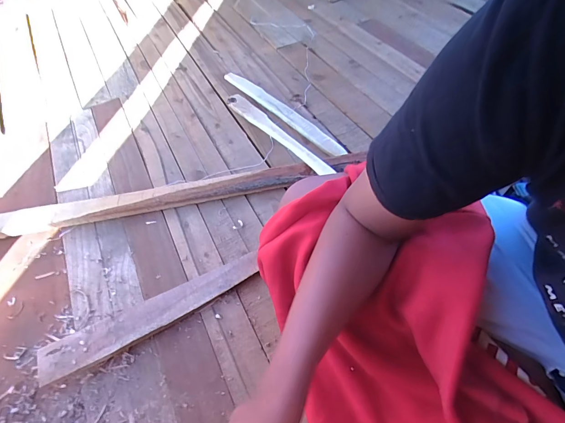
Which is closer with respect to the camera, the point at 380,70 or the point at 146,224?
the point at 146,224

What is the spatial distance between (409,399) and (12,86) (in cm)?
134.7

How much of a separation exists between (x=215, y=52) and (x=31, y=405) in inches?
40.85

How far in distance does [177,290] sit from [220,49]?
868mm

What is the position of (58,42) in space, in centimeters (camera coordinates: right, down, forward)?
(-82.1, -61.7, 113.9)

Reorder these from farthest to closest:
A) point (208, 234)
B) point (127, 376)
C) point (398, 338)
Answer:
point (208, 234)
point (127, 376)
point (398, 338)

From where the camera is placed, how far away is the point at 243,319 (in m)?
0.53

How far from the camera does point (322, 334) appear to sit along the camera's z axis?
32.7 cm

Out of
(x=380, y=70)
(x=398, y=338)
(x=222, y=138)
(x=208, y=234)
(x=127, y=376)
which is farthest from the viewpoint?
(x=380, y=70)

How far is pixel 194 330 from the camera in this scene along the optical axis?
1.704 feet

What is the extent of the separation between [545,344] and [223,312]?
1.446ft

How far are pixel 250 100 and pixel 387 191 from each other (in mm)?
681

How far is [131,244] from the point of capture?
0.63 m

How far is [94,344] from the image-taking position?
0.49 metres

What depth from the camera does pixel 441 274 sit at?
35.3cm

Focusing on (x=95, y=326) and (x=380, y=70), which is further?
(x=380, y=70)

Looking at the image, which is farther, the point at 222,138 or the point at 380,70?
the point at 380,70

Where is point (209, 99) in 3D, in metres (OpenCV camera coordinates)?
(-0.214, -0.327, 0.910)

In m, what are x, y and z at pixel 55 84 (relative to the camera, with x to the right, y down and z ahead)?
(-0.715, -0.400, 0.981)

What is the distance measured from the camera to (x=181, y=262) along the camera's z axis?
0.60m

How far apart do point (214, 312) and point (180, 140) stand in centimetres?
46.5

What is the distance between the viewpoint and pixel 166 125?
842 millimetres

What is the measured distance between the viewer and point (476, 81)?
0.19 metres
